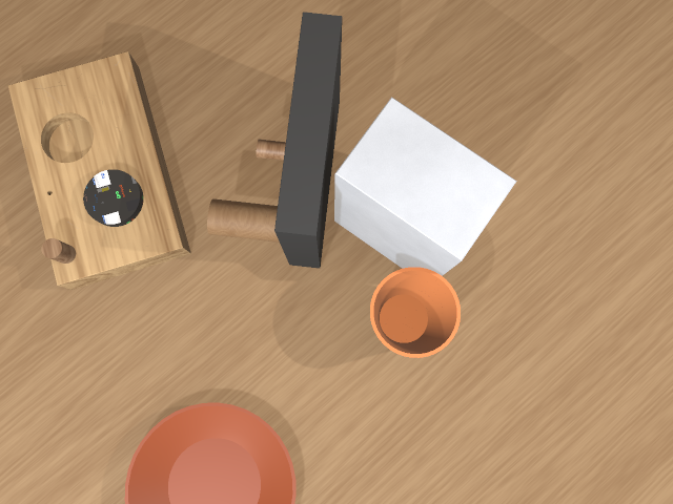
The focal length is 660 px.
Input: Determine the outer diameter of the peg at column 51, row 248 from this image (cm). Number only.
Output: 1.7
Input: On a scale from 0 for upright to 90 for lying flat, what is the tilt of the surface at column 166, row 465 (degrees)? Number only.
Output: 63
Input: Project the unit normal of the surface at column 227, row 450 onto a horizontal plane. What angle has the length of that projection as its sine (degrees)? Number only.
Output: 0
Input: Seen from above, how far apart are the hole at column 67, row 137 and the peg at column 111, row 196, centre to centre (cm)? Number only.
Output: 7.6
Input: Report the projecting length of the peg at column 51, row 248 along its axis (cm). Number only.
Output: 3.2
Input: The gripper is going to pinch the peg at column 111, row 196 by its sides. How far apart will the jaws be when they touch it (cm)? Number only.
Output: 5.1
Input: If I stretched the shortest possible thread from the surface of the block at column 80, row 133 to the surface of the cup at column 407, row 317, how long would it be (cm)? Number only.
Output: 18.0
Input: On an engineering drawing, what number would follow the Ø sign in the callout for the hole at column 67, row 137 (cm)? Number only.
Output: 4.9
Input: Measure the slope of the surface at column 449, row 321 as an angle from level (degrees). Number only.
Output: 83
